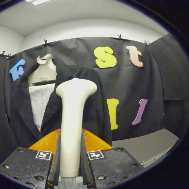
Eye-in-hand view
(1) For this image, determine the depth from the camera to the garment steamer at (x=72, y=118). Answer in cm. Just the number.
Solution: 11.7
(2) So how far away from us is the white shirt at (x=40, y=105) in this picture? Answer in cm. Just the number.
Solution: 24.4
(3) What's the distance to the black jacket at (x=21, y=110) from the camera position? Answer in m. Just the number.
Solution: 0.210
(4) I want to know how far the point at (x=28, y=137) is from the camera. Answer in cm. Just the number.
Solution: 21.2
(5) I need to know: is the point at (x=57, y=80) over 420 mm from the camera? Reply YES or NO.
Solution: NO.
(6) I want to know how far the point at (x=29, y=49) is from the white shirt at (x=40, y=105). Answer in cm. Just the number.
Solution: 94.7
